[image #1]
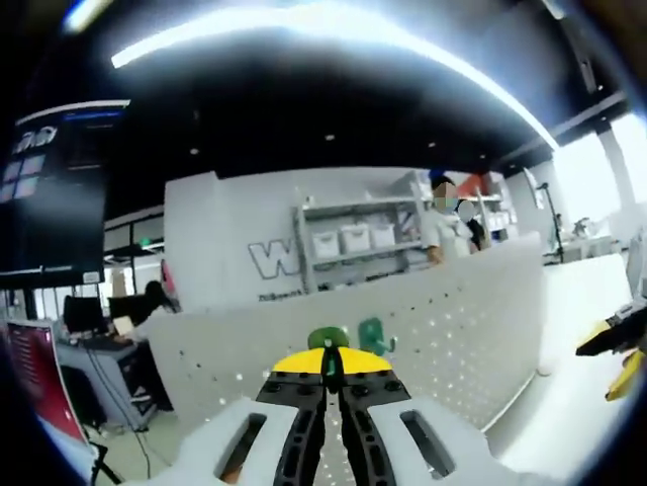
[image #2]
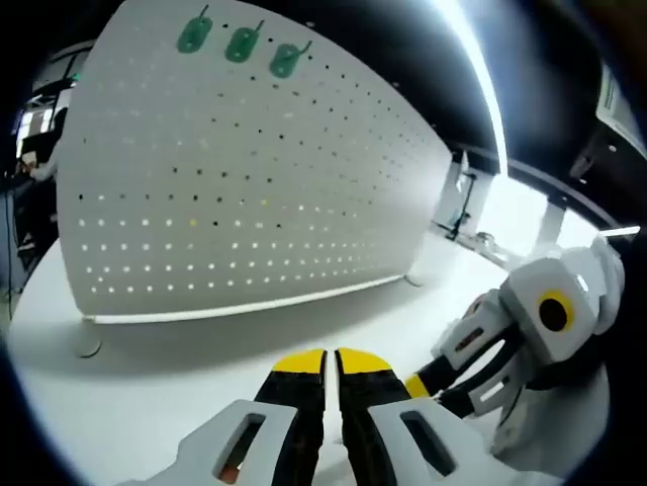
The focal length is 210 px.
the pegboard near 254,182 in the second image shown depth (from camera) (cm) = 21
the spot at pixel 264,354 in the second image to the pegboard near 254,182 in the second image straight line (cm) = 19
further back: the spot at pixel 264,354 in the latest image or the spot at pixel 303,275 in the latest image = spot at pixel 303,275 in the latest image
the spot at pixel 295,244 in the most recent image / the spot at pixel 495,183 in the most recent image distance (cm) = 567
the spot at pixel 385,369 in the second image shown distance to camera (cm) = 8
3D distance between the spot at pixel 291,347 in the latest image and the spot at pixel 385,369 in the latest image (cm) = 19
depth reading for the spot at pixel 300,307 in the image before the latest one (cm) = 18
